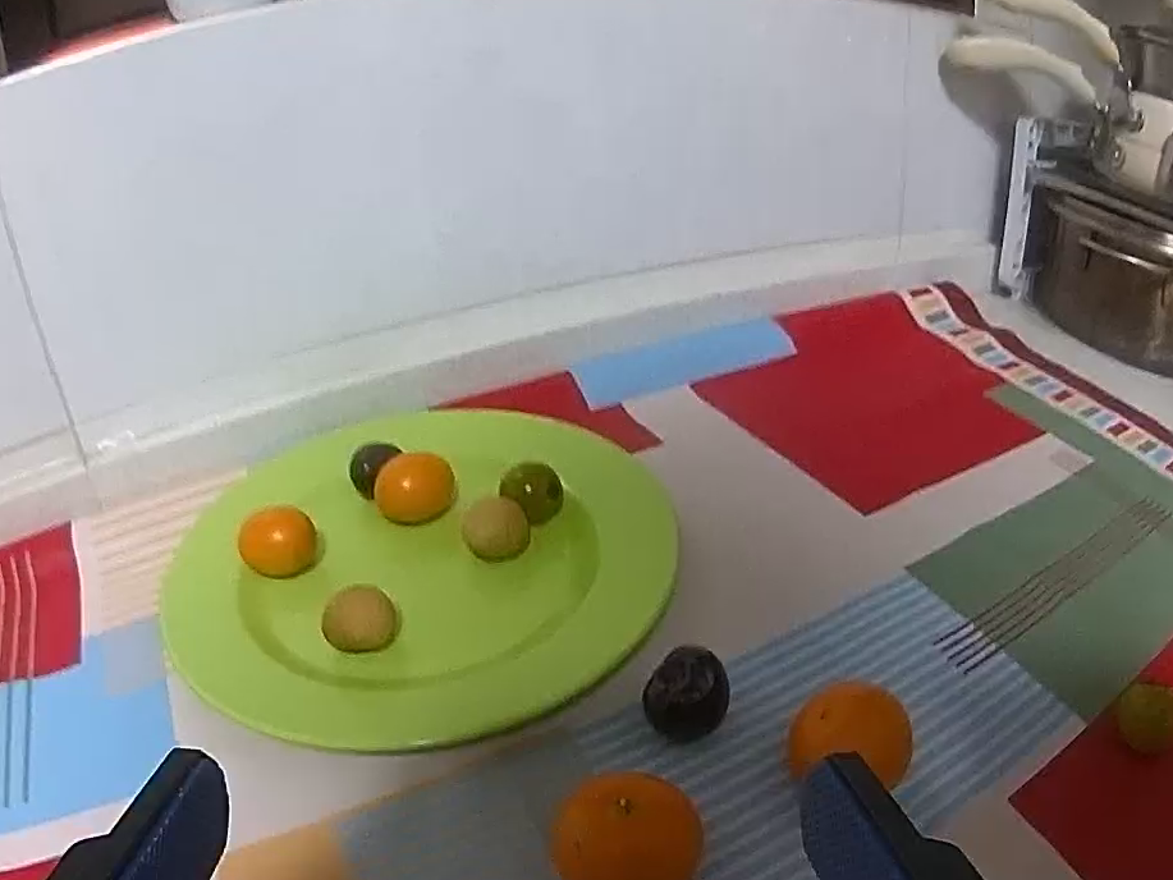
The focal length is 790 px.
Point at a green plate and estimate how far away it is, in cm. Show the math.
Position in the image: (491, 649)
Endpoints: (162, 634), (676, 527)
Span in pixels = √((676 - 162)² + (634 - 527)²) = 525 px
Real span ≈ 21.3 cm
Depth = focal length · real span / span in pixels = 790 · 21.3 / 525 = 32.1 cm
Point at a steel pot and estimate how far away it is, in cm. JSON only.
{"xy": [1145, 297], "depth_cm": 43.2}
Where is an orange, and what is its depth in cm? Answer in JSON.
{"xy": [626, 834], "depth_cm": 19.5}
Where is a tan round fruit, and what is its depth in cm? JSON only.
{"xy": [363, 620], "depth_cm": 28.5}
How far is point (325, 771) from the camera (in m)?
0.26
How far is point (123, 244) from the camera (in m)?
0.33
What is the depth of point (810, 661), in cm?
27.7
